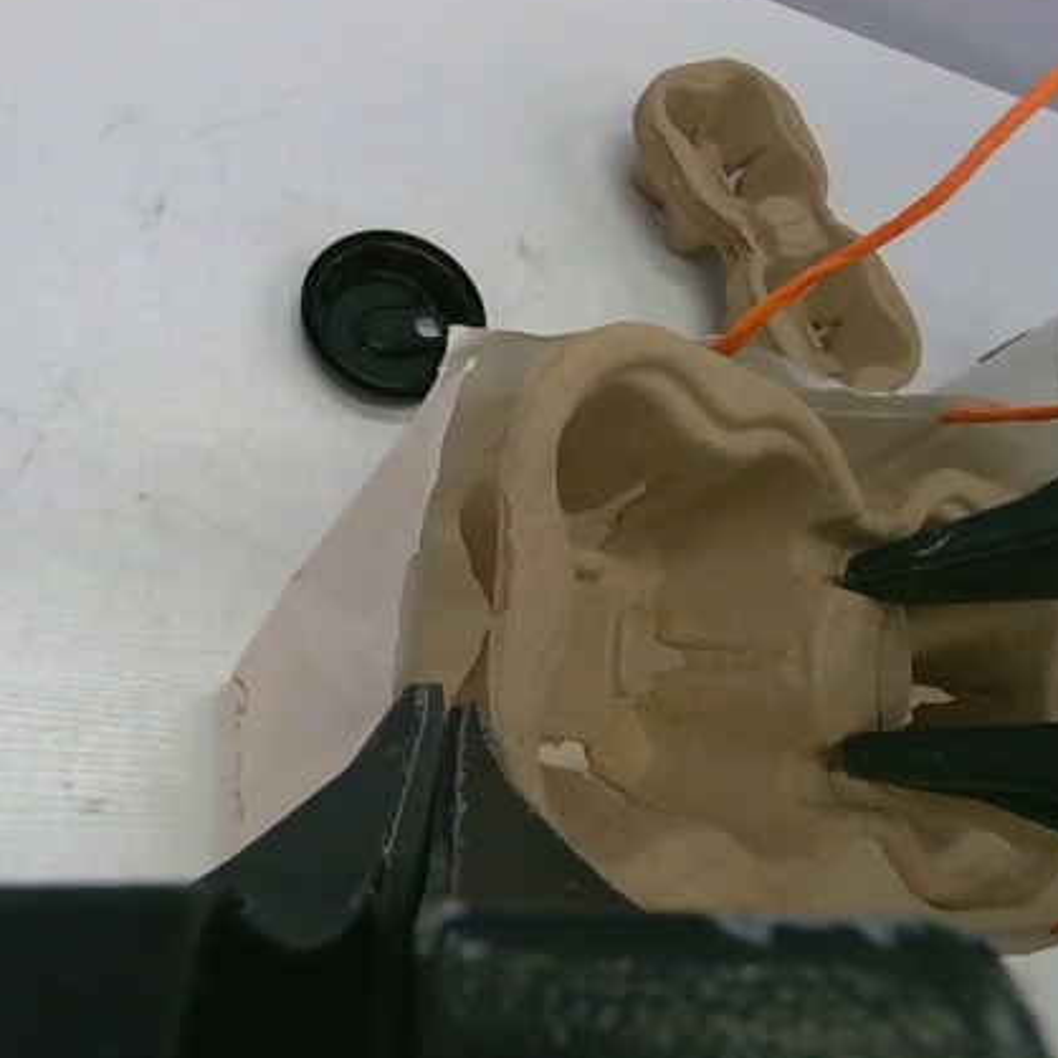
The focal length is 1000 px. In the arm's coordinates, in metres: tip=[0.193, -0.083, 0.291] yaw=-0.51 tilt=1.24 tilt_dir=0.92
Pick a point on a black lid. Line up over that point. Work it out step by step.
Black lid: pixel (388, 315)
Spot straight below the gripper: (198, 851)
Error right in the image ≈ 0.064 m
Error up in the image ≈ 0.259 m
Image right, in the arm's axes = (cos(yaw), sin(yaw)) = (cos(-0.51), sin(-0.51)) = (0.873, -0.488)
Image up, in the arm's axes = (-sin(yaw), cos(yaw)) = (0.488, 0.873)
Move = error right × image right + error up × image up = 0.064 × (0.873, -0.488) + 0.259 × (0.488, 0.873) = (0.182, 0.195) m
Target = tip + move = (0.193, -0.083) + (0.182, 0.195) = (0.375, 0.112) m
Distance to move = √(0.182² + 0.195²) = 0.267 m
Lined up before the move (within 0.02 m)? 0.267 ≥ 0.02, so no
